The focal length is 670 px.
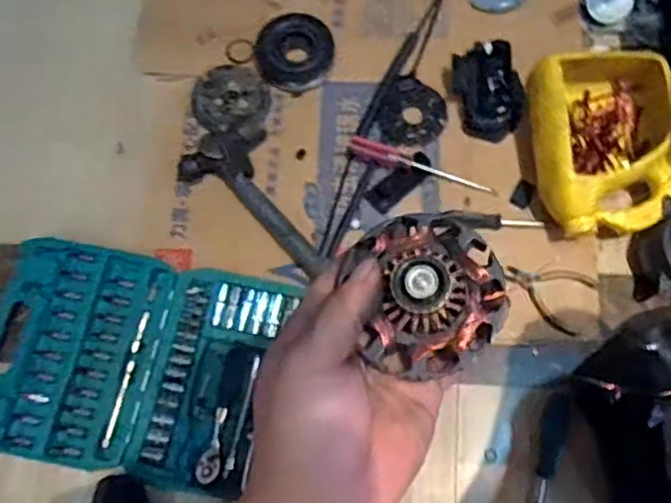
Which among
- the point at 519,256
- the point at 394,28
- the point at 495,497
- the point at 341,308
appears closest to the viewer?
the point at 341,308

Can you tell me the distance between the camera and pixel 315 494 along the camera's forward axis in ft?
0.90

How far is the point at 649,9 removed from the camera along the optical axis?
94.3 centimetres

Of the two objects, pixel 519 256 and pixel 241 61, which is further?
pixel 241 61

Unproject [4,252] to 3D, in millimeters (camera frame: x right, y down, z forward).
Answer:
(-422, 2, 926)

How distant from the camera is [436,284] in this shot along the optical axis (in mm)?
294

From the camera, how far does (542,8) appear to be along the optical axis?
95.5cm

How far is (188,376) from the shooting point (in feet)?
2.69

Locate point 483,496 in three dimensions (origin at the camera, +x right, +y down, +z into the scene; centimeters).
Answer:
(17.4, 28.6, 75.5)

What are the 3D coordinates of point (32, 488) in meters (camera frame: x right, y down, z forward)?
(-0.355, 0.282, 0.838)

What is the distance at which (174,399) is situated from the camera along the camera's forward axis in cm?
81.1

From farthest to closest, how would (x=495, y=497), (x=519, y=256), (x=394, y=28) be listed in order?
1. (x=394, y=28)
2. (x=519, y=256)
3. (x=495, y=497)

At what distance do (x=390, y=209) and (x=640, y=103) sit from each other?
14.79 inches

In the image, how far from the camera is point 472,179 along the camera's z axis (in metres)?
0.87

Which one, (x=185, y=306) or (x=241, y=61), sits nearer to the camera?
(x=185, y=306)

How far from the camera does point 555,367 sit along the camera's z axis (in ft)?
2.64

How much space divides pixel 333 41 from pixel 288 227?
293 millimetres

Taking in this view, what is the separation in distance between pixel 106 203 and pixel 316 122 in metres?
0.31

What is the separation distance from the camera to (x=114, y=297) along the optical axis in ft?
2.85

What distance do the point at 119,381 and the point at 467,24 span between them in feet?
2.17

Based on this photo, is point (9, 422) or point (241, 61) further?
point (241, 61)

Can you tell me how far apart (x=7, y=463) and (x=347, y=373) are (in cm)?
72.4

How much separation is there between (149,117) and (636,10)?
725mm
